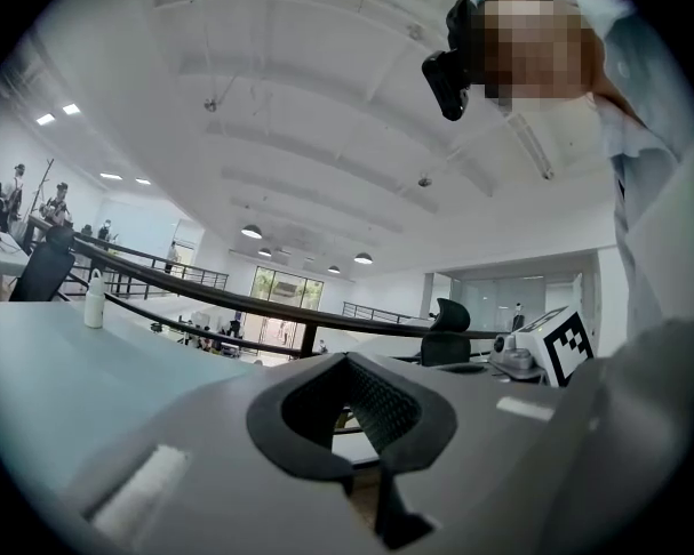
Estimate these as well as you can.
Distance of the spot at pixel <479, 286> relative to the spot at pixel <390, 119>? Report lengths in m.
4.79 m.

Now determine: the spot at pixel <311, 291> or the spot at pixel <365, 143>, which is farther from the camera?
The spot at pixel <311, 291>.

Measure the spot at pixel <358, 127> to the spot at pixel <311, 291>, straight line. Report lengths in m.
5.27 m.

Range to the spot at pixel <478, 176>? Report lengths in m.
2.40 m.

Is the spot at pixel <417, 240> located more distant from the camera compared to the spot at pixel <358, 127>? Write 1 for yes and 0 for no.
1

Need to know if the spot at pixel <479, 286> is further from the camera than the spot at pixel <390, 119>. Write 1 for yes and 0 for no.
1

